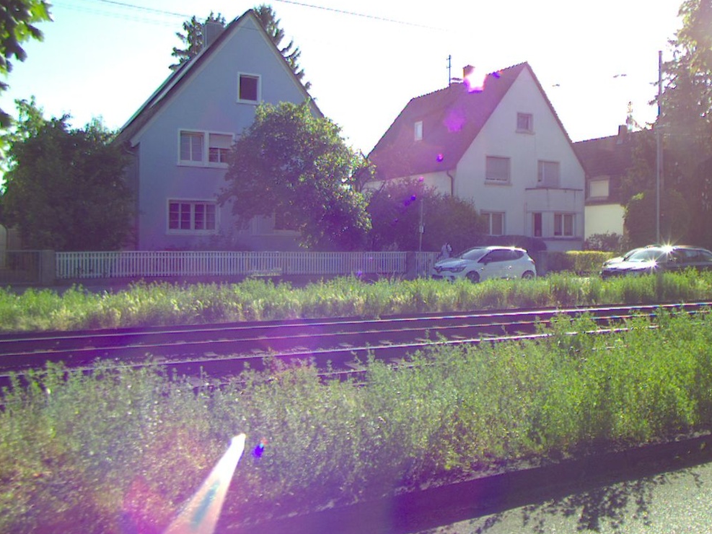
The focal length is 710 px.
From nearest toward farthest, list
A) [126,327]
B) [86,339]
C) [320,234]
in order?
[86,339] → [126,327] → [320,234]

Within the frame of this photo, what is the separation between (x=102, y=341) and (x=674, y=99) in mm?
37421

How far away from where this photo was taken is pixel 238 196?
26.7 meters

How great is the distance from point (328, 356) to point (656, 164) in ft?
103

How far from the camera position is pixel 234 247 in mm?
29265

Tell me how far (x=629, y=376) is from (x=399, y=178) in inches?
1115

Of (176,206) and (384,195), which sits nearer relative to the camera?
(384,195)

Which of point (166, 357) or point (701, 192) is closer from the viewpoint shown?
point (166, 357)

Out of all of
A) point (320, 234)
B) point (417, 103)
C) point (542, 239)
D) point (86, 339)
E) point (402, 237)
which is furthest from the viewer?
point (417, 103)

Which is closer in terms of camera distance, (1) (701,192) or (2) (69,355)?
(2) (69,355)

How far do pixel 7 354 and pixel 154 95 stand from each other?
2360 centimetres

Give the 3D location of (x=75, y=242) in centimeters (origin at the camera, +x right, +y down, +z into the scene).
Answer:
(-935, -80, 2406)

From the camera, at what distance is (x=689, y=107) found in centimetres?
3849

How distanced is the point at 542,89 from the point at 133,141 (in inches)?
879

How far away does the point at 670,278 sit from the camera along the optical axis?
19.2m

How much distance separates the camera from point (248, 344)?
10.4m

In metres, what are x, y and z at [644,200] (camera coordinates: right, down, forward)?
(14.54, -3.20, 35.15)

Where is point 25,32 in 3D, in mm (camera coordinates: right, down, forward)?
(-2075, -1418, 4495)

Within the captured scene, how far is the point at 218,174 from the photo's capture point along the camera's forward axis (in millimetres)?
30551

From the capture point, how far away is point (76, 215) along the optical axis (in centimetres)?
2386

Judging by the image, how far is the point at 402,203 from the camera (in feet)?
104

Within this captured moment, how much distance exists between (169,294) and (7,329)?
2808 mm

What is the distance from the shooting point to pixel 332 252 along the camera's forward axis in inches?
1051
